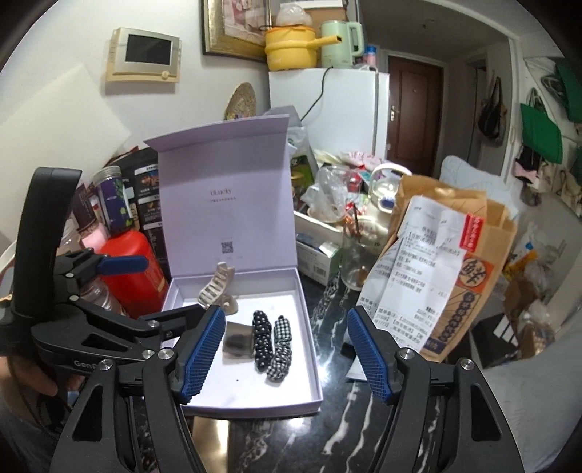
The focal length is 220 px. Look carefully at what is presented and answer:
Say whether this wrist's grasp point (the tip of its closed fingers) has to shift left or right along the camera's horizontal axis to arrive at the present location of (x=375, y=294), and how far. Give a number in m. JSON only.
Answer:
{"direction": "right", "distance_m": 0.108}

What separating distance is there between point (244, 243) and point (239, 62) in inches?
32.73

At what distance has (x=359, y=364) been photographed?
0.839 ft

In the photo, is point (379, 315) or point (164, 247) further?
point (164, 247)

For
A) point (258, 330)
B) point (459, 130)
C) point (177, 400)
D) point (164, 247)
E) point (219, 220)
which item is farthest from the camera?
point (459, 130)

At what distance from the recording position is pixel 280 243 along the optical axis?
36.2cm

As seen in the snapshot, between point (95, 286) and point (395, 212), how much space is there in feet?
1.451

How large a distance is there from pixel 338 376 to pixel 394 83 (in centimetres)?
388.1

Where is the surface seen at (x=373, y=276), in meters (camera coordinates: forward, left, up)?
(0.256, -0.105, -0.034)

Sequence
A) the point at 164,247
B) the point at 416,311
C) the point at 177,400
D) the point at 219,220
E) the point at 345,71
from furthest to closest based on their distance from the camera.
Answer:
the point at 345,71 > the point at 164,247 > the point at 219,220 > the point at 416,311 > the point at 177,400

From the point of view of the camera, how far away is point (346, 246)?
39.8 centimetres

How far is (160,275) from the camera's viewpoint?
337mm

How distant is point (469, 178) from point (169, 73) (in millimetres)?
933

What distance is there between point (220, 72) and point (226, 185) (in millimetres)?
625

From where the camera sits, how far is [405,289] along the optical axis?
0.231m

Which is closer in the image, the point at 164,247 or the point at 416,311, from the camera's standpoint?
the point at 416,311

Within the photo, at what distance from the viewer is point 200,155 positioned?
323 millimetres

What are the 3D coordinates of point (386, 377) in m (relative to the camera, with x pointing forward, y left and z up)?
(0.069, -0.038, -0.049)

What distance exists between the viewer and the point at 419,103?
2503mm

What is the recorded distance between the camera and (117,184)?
0.955 feet

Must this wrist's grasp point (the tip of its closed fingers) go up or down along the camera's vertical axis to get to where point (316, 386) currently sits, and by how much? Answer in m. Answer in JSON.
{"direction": "down", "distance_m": 0.140}

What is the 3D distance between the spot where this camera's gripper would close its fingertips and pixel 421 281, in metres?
0.176

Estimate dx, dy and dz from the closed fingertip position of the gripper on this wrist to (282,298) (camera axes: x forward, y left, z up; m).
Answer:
(0.260, 0.008, -0.052)

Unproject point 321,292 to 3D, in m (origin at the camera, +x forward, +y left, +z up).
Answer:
(0.403, -0.063, -0.081)

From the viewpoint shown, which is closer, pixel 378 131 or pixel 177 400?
pixel 177 400

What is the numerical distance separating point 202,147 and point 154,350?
12.65 inches

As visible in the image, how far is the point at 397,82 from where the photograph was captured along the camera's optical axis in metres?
2.449
